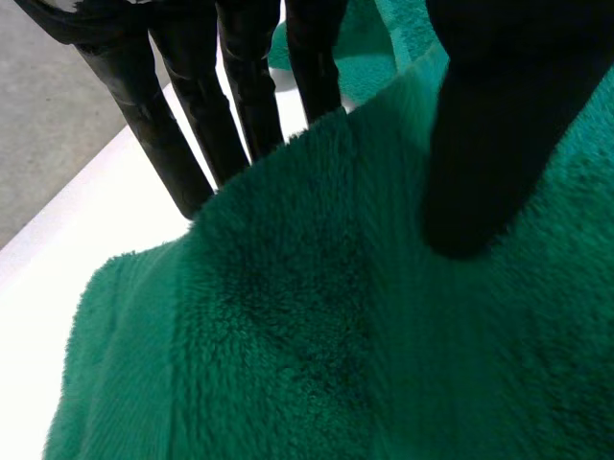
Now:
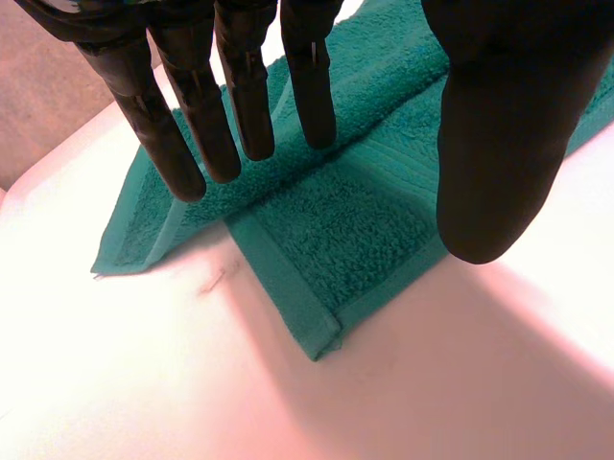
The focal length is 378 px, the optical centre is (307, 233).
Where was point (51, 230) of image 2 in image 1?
out of view
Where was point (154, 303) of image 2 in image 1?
out of view
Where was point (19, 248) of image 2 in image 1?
out of view
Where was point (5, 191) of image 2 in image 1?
out of view
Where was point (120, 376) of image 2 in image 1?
out of view
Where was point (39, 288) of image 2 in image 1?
out of view
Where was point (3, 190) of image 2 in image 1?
out of view
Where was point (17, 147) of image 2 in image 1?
out of view
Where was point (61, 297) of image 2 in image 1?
out of view
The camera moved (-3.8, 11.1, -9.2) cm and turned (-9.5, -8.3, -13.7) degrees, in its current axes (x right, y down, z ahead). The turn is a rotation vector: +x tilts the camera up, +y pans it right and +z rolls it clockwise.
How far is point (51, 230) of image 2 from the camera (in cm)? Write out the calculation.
Same point in image 1: out of view, so can't triangulate
Depth by eye: about 36.7 cm
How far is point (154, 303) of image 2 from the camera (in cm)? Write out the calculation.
Same point in image 1: out of view, so can't triangulate
Depth by eye: about 20.0 cm
